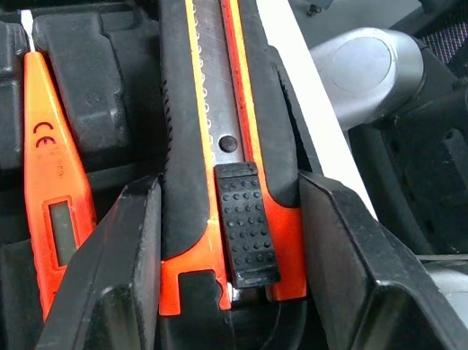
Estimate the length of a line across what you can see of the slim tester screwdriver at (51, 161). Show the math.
True span ~ 1.5 cm
Edge pixels: (24, 165), (79, 159)
Span in pixels = sqrt((79 - 24)**2 + (165 - 159)**2) = 55 px
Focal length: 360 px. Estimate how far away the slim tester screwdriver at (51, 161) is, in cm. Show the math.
Depth = focal length * true span / span in pixels = 360 * 1.5 / 55 = 9.8 cm
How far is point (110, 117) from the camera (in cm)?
10.5
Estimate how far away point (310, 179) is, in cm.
9.1
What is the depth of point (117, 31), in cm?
13.5
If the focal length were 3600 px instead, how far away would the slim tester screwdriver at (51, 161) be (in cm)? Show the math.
Depth = focal length * true span / span in pixels = 3600 * 1.5 / 55 = 98.2 cm
